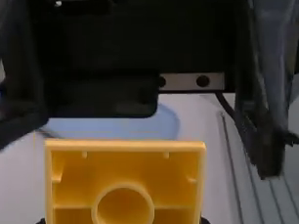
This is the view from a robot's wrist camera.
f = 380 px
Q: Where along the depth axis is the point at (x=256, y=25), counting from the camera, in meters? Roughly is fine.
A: ~0.11 m
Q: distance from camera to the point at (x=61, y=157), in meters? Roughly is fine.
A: ~0.08 m
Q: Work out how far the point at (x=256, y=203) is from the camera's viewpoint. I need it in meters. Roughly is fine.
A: ~0.66 m
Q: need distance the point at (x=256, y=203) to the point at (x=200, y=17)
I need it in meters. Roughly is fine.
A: ~0.56 m
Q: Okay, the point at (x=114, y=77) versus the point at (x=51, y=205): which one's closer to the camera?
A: the point at (x=51, y=205)
